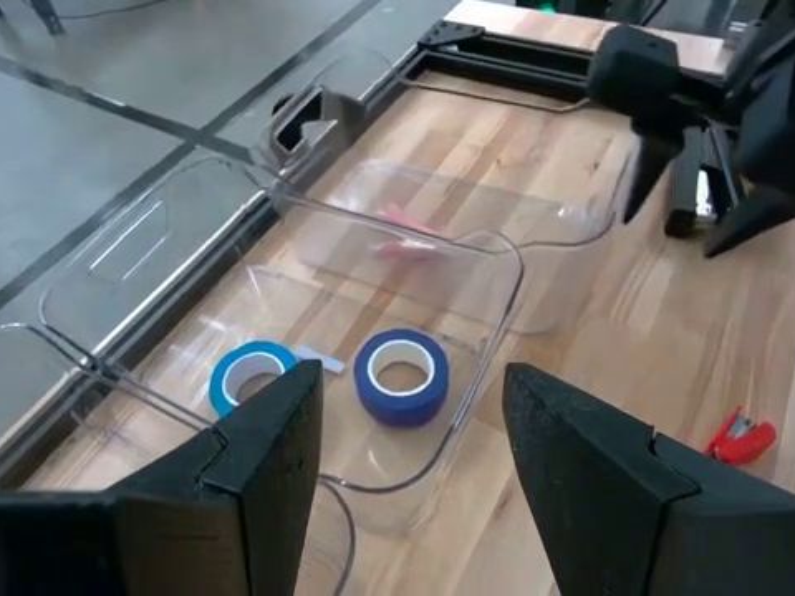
How wide do my fingers need to spread to hold the blue tape roll seen at (403, 408)?
Answer:
about 2.4 in
Quick one: depth of the blue tape roll seen at (403, 408)?
Answer:
about 13.3 in
